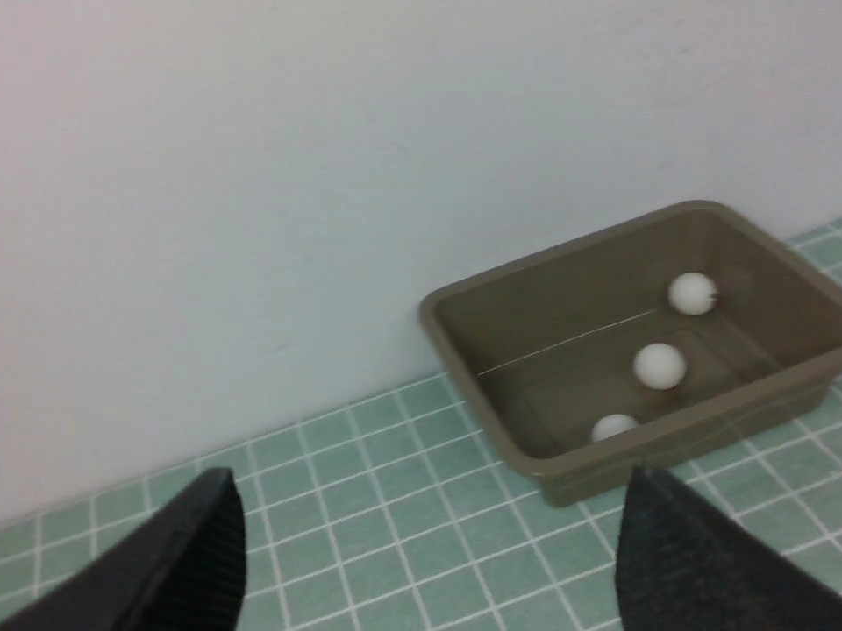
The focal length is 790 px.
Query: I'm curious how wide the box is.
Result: 0.21 metres
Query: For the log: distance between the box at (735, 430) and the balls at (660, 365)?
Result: 0.08 metres
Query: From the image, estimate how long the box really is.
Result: 0.30 metres
